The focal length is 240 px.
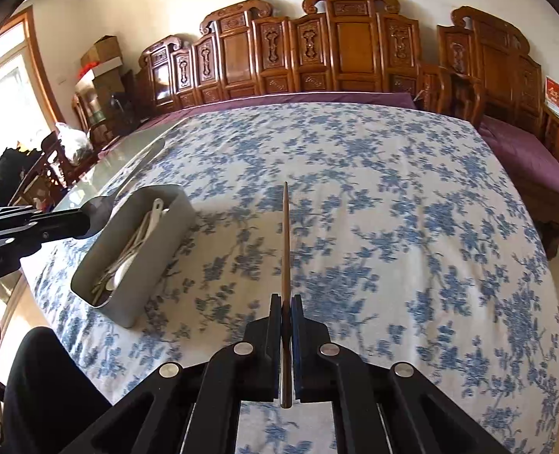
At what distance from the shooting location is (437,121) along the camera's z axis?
18.97 inches

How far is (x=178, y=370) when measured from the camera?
64 mm

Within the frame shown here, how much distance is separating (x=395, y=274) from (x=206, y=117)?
777mm

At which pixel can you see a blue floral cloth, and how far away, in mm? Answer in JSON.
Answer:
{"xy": [403, 215], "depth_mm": 277}

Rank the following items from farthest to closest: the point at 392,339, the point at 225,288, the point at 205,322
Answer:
the point at 225,288
the point at 205,322
the point at 392,339

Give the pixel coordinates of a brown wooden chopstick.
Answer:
[285,238]

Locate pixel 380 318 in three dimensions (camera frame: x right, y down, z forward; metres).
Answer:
(0.094, 0.084, 0.195)

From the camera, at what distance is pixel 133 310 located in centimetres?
23.0

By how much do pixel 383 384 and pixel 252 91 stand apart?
1544 millimetres

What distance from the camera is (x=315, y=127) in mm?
506

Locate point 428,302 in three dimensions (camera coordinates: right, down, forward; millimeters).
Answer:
(146, 72, 192)

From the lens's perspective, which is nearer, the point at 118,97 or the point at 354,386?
the point at 354,386

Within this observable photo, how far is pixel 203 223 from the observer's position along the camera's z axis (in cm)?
33.6

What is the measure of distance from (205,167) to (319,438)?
475 mm

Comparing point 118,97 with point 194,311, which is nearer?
point 194,311

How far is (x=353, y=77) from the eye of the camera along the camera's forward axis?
3.422ft

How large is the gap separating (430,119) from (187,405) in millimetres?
698

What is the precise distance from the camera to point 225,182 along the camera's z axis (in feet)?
1.326

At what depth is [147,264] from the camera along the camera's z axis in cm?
25.3
